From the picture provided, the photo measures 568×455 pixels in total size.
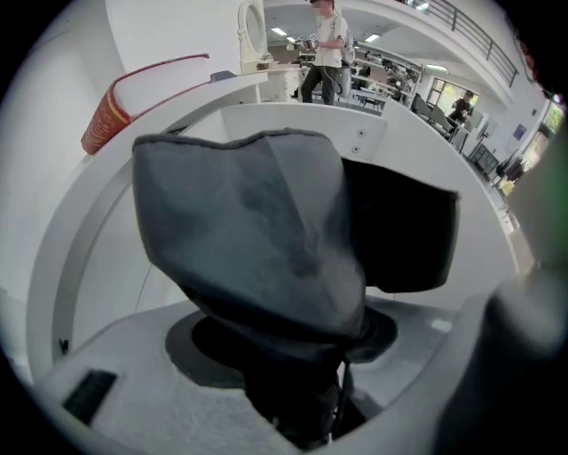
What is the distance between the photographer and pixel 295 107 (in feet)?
0.57

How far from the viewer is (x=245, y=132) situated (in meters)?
0.23

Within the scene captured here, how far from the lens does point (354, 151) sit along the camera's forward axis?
216mm

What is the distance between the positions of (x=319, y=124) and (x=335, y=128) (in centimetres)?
2.6

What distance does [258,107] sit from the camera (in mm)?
183

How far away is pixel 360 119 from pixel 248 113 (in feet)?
0.63

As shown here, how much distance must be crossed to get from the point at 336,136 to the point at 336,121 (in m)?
0.03

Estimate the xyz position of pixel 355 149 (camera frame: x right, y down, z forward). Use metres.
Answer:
(0.131, -0.139, 0.213)

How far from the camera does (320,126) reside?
19.4 centimetres

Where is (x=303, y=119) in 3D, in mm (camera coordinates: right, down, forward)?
(31, -177, 190)

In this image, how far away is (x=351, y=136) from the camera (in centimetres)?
19.5

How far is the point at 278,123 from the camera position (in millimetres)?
204

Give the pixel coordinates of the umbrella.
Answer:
(258, 239)

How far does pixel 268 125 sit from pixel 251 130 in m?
0.04

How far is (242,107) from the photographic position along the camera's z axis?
0.18 metres
